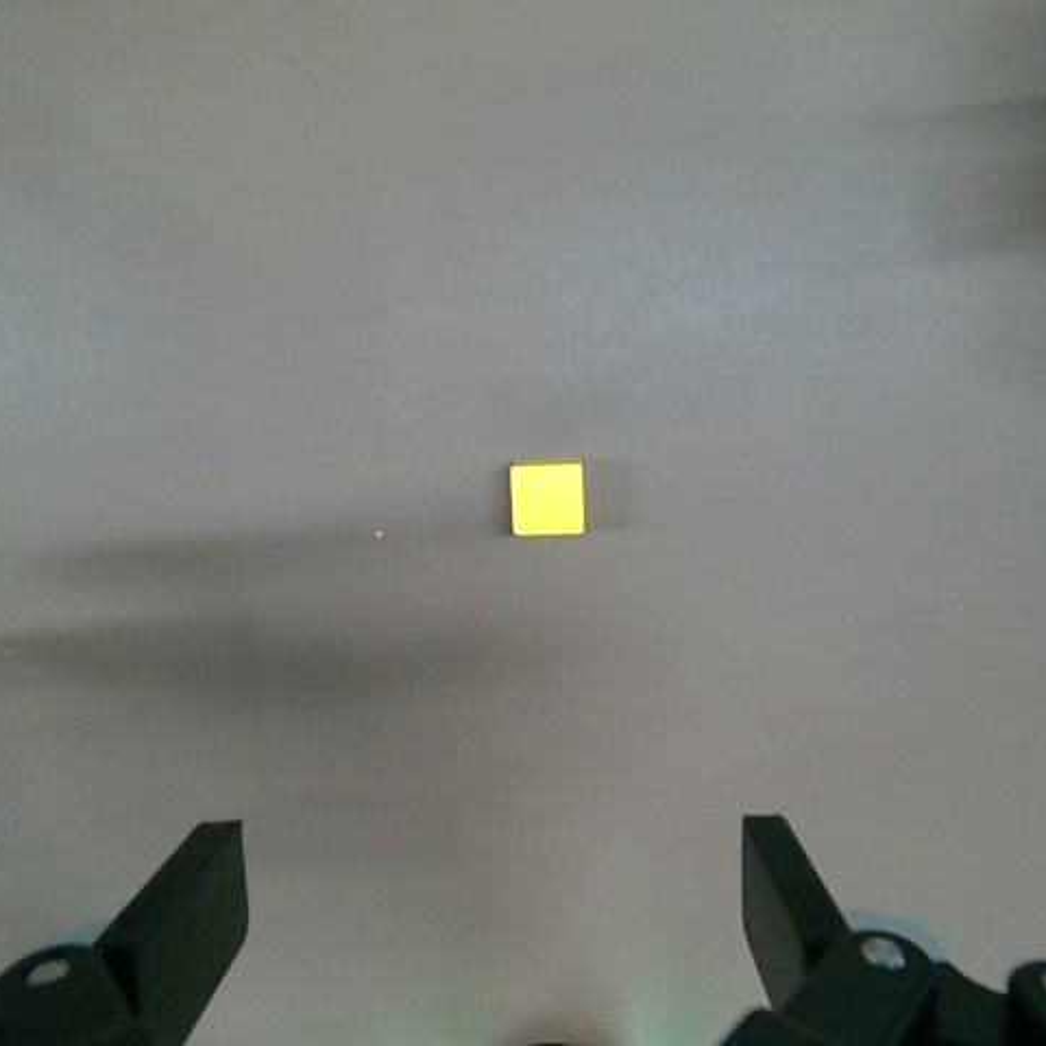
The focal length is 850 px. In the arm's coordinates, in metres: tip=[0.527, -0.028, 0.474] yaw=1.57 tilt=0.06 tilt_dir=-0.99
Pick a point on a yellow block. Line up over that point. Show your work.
Yellow block: at (548, 489)
Going straight down, the gripper lands at: (559, 521)
Gap right in the image: about -0.008 m
Gap up in the image: about 0.022 m
Image right, in the arm's axes = (cos(yaw), sin(yaw)) = (cos(1.57), sin(1.57)) = (0.001, 1.000)
Image up, in the arm's axes = (-sin(yaw), cos(yaw)) = (-1.000, 0.001)
Move = gap right * image right + gap up * image up = -0.008 * (0.001, 1.000) + 0.022 * (-1.000, 0.001) = (-0.022, -0.008) m
Target = tip + move = (0.527, -0.028) + (-0.022, -0.008) = (0.505, -0.036) m
Distance to move = sqrt((-0.022)^2 + (-0.008)^2) = 0.023 m
Already lined up (within 0.02 m)? 0.023 >= 0.02, so no
